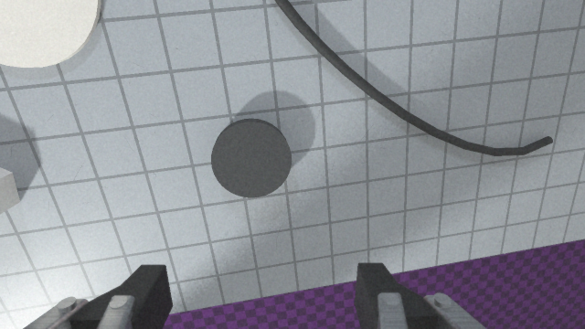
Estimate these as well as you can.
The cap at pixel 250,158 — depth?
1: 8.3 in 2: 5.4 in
1: 8.3 in
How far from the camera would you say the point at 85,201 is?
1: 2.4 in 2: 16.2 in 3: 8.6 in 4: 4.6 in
3: 8.6 in
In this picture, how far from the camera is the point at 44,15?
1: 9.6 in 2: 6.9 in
2: 6.9 in
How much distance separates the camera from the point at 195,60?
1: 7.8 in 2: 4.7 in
1: 7.8 in
